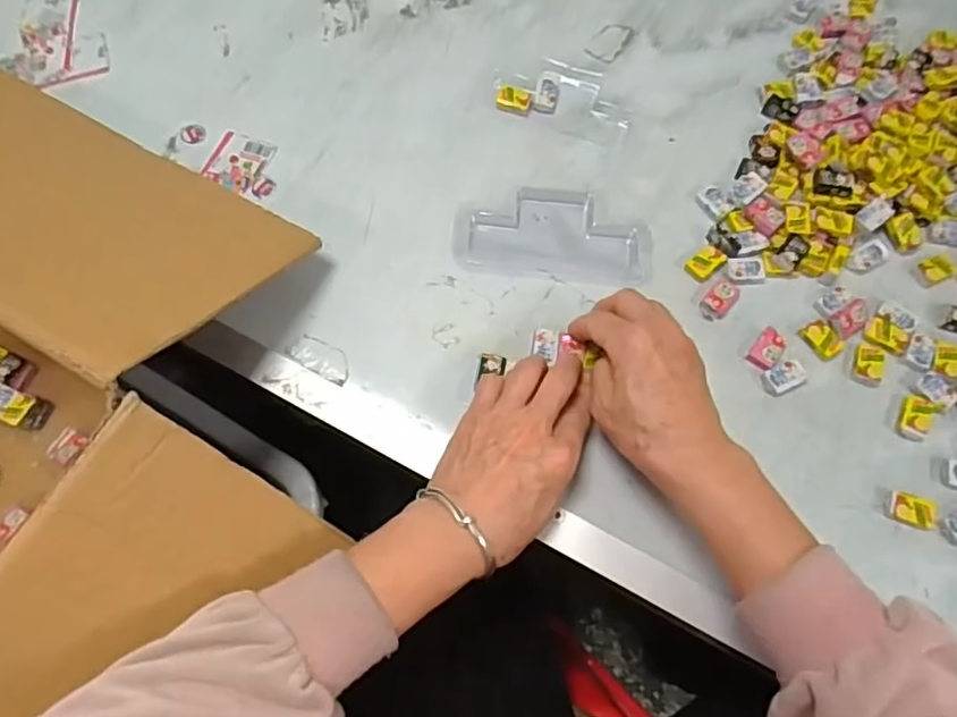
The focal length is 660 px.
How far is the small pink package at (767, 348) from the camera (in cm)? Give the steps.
Edges: (779, 333), (755, 366)
Actual size ≈ 2.8 cm
Size in pixels = √((779 - 755)² + (366 - 333)²) = 41 px
Depth = focal length × actual size / size in pixels = 660 × 2.8 / 41 = 45.1 cm
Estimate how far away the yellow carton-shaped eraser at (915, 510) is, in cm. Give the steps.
Edges: (888, 503), (937, 518)
Actual size ≈ 3.2 cm
Size in pixels = √((937 - 888)² + (518 - 503)²) = 51 px
Depth = focal length × actual size / size in pixels = 660 × 3.2 / 51 = 41.4 cm
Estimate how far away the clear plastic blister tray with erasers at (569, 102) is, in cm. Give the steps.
Edges: (495, 74), (629, 117)
Actual size ≈ 11.2 cm
Size in pixels = √((629 - 495)² + (117 - 74)²) = 141 px
Depth = focal length × actual size / size in pixels = 660 × 11.2 / 141 = 52.4 cm
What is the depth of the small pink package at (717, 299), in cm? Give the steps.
Edges: (731, 282), (705, 317)
Actual size ≈ 3.0 cm
Size in pixels = √((731 - 705)² + (317 - 282)²) = 44 px
Depth = focal length × actual size / size in pixels = 660 × 3.0 / 44 = 45.0 cm
